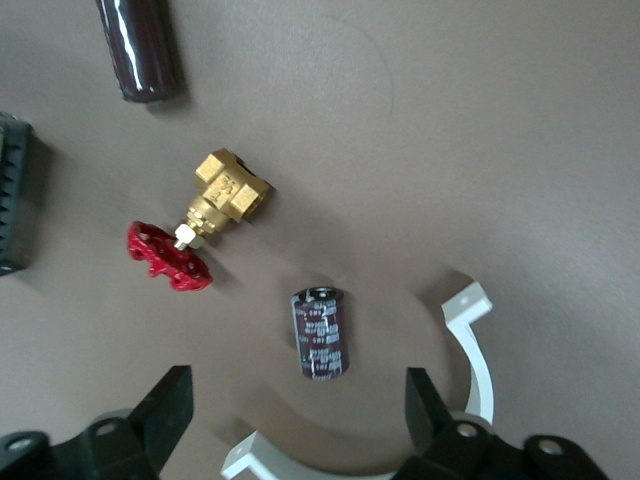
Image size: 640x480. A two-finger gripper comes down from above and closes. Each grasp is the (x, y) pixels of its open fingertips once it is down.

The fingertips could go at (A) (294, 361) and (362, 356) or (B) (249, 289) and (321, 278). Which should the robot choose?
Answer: A

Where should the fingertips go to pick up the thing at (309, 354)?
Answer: [[282, 329], [365, 323]]

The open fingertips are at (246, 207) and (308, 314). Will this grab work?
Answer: No

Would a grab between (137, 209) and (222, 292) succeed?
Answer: Yes

